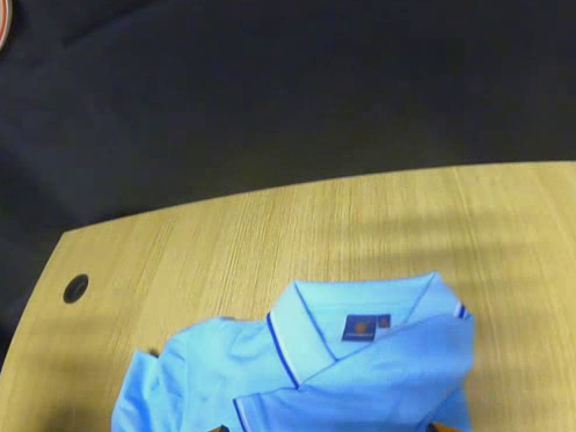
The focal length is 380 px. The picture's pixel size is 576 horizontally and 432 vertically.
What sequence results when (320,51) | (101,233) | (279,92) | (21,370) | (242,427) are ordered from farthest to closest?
(101,233)
(21,370)
(279,92)
(320,51)
(242,427)

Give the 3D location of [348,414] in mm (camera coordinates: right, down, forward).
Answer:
(43, 164, 235)

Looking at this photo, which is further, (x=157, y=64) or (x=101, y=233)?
(x=101, y=233)

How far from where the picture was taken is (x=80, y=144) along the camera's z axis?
0.402 m

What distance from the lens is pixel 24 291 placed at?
23.62 inches

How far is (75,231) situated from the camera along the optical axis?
0.616 metres

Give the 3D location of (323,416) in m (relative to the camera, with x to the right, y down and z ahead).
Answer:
(0.025, 0.168, 0.239)

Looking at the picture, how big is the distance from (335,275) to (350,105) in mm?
193

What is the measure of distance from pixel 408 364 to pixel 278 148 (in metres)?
0.296

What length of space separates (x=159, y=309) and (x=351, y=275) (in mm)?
223

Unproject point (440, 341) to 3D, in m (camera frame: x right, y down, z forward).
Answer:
(0.119, 0.107, 0.255)

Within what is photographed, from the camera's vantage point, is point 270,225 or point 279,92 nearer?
point 279,92

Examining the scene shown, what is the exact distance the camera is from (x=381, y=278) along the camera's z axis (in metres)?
0.338

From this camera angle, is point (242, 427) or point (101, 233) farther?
point (101, 233)

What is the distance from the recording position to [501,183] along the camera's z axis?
0.381 metres

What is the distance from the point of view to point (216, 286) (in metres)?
0.396

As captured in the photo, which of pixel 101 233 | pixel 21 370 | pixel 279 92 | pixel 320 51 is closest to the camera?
pixel 320 51

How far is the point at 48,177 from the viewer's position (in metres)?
0.437

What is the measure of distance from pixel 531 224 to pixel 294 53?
0.297m

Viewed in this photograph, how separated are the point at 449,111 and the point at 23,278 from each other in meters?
0.750

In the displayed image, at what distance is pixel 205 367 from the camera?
310 mm

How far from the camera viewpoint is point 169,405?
29.1 cm
